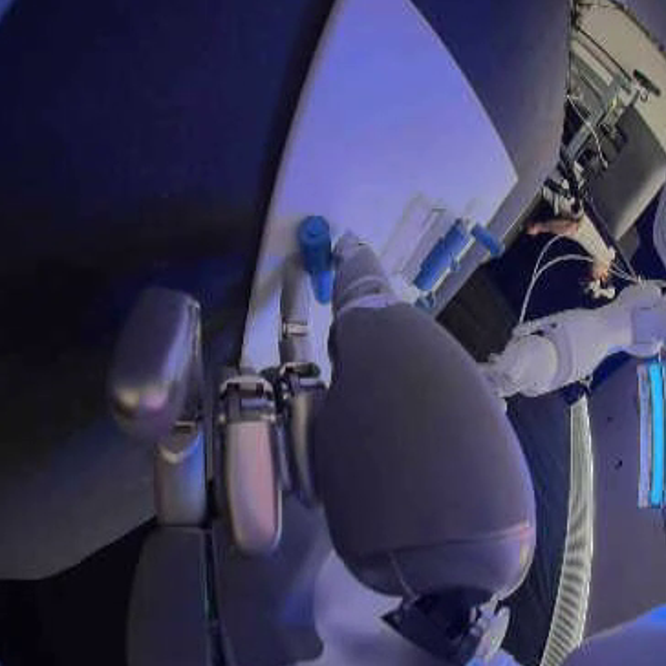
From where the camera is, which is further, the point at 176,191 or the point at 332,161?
the point at 332,161

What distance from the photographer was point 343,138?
0.295ft

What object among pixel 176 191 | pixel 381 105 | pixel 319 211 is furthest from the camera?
pixel 319 211

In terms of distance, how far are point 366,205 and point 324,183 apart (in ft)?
0.12

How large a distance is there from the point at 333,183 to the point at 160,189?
0.07 metres

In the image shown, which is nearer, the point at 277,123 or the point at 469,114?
the point at 277,123

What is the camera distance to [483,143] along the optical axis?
0.16 meters

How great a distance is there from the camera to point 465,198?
0.692 feet

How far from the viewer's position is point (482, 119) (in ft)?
0.44

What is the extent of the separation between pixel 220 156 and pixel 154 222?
28 mm

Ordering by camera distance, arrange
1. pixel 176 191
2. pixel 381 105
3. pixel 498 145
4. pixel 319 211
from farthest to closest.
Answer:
pixel 498 145, pixel 319 211, pixel 381 105, pixel 176 191

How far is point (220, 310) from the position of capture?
11.8 cm

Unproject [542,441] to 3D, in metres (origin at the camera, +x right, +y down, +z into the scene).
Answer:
(1.770, 0.726, 1.554)

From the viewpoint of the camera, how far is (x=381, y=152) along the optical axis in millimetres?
108

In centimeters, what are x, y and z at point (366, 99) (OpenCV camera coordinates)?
(1.3, -7.5, 8.2)

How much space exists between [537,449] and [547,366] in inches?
74.03

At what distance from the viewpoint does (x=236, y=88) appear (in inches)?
2.25

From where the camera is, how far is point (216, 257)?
96 millimetres

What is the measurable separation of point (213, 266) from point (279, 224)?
1.26 inches

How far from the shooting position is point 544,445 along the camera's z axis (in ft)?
5.04

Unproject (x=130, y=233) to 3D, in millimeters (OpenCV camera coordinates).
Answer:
(-68, -27, 64)

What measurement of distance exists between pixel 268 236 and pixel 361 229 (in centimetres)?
6.3
